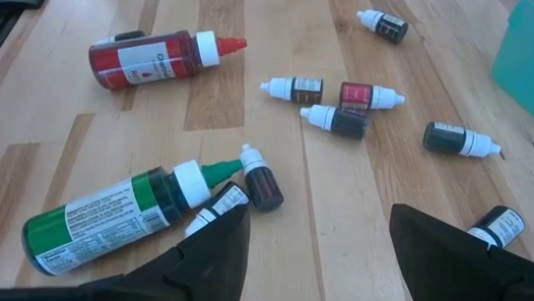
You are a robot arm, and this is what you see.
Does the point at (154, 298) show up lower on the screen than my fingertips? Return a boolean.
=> true
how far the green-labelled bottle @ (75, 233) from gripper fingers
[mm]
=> around 140 mm
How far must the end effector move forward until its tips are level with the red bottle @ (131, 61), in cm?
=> around 17 cm
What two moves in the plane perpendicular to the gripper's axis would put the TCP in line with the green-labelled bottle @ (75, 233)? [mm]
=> left: 123 mm / down: 41 mm
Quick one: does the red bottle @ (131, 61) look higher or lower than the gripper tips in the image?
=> higher
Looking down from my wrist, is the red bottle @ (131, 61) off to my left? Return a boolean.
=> true
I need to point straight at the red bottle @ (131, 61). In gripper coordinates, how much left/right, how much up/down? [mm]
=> left: 133 mm / up: 37 mm
